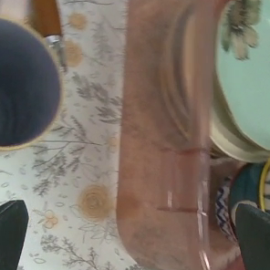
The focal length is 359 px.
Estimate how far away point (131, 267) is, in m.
0.40
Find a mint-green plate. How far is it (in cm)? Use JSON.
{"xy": [264, 69], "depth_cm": 45.1}
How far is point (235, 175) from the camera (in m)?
0.43
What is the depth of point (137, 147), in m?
0.42
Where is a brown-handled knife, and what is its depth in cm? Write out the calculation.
Location: (42, 1)
Edge pixels: (30, 10), (58, 6)
Span in pixels = sqrt((58 - 30)**2 + (10 - 6)**2) = 28 px
True span ~ 2.7 cm
Distance from the camera = focal length * true span / span in pixels = 359 * 2.7 / 28 = 34.6 cm
